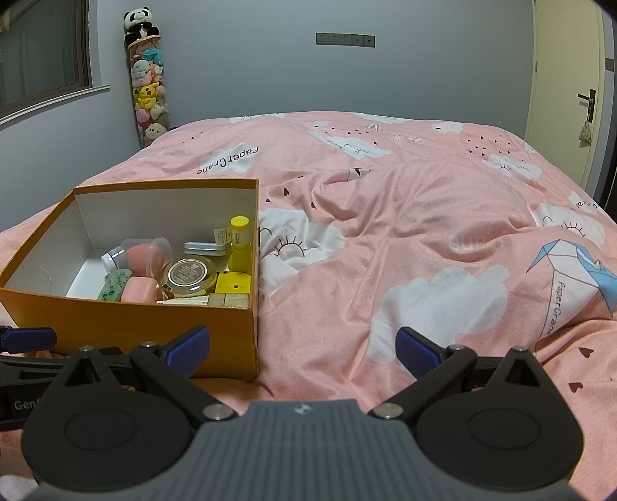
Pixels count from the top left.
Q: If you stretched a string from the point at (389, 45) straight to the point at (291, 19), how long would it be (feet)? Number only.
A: 2.4
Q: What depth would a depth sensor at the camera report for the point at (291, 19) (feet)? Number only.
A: 5.0
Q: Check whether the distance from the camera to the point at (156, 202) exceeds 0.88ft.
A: Yes.
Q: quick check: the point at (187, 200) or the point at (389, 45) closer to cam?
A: point at (187, 200)
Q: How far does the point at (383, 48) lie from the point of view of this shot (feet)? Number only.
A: 5.3
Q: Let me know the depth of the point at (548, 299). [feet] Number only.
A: 0.5
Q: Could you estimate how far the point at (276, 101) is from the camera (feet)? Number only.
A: 6.2
